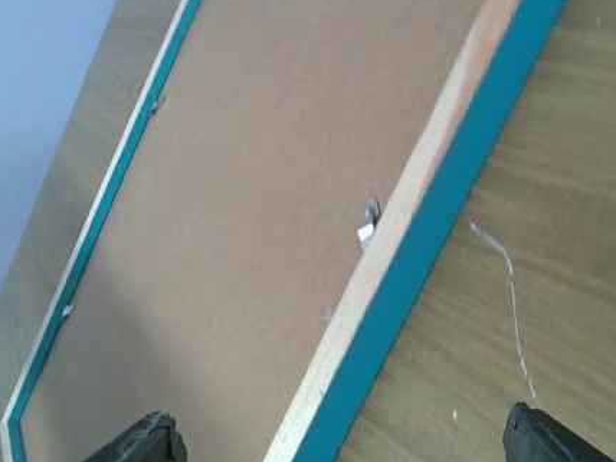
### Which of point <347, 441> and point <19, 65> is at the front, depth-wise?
point <347, 441>

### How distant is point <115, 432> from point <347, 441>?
about 20.7 centimetres

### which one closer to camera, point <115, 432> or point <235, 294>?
point <235, 294>

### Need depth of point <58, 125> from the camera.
about 76.8 centimetres

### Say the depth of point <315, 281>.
about 24.8 centimetres

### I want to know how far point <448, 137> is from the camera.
about 18.9 centimetres

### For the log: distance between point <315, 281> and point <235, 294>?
about 6.5 centimetres

